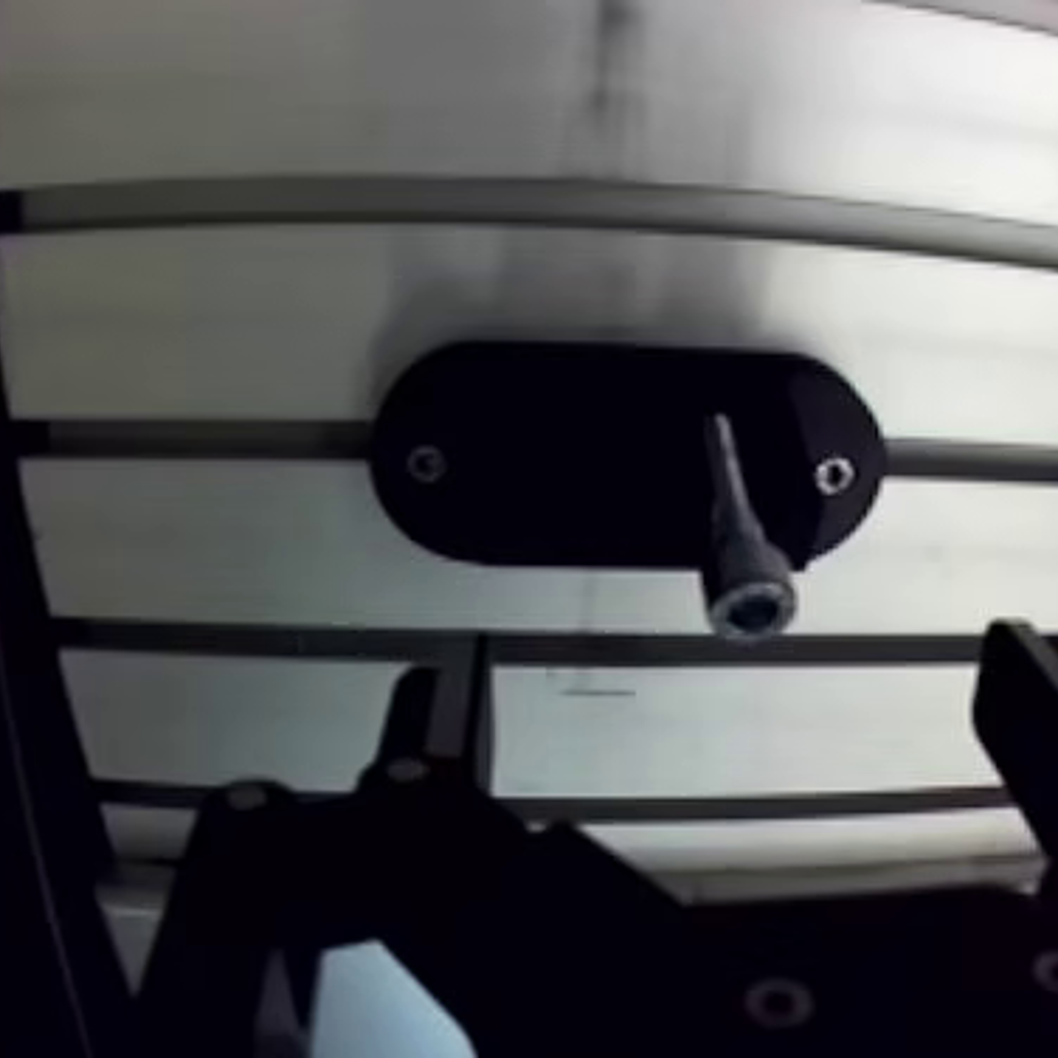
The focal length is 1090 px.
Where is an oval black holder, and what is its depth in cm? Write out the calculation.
Pixel: (547, 460)
Edge pixels: (373, 449), (881, 473)
Size in the image = sqrt((881 - 373)^2 + (473 - 449)^2) = 509 px
Physical size ≈ 10.3 cm
Distance = focal length * physical size / size in the image = 1090 * 10.3 / 509 = 22.1 cm
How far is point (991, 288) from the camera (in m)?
0.208
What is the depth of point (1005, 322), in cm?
21.2
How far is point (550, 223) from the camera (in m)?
0.201
